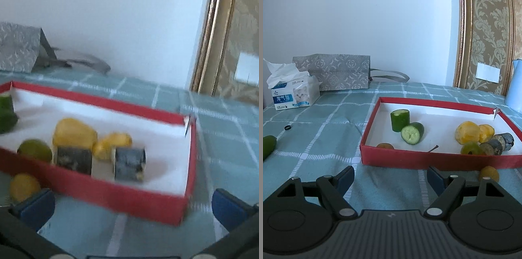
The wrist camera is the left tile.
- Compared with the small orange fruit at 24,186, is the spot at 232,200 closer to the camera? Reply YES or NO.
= YES
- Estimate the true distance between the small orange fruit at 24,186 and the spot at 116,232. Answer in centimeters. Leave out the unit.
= 8.3
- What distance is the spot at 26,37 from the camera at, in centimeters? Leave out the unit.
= 53.2
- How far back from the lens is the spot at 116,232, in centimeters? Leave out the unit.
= 18.3
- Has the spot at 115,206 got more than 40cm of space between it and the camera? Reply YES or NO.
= NO
